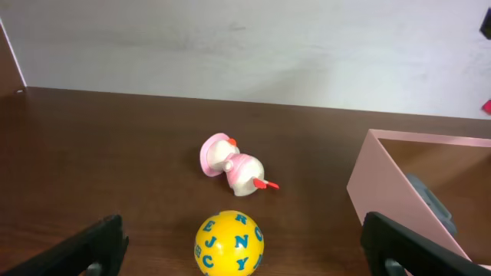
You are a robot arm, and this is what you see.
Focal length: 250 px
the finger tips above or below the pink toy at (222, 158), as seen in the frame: Below
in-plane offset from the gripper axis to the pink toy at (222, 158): 3.3 cm left / 10.6 cm down
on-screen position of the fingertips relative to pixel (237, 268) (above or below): Above
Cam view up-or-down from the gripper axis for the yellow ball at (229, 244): Down
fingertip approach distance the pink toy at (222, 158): 23.1 cm
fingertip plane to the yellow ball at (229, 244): 8.7 cm
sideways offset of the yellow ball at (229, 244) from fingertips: 1.5 cm left
